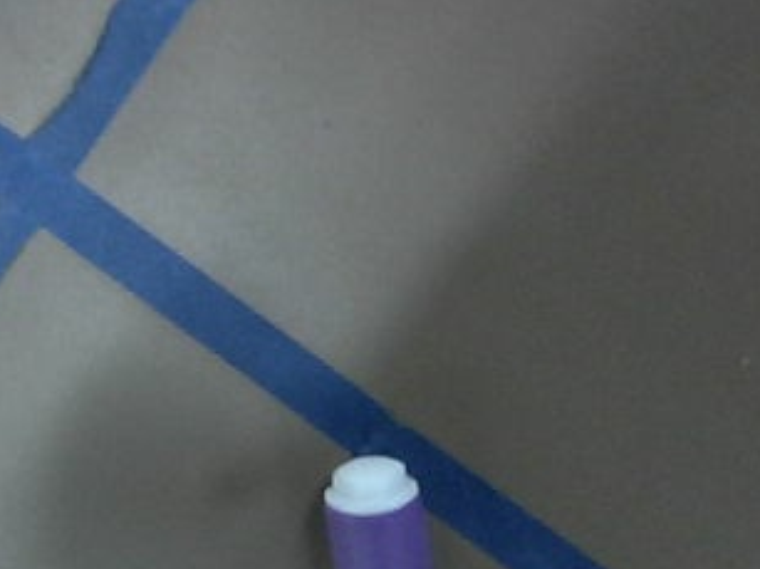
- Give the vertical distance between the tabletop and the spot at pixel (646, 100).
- around 0.0 cm
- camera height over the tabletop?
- around 18.8 cm
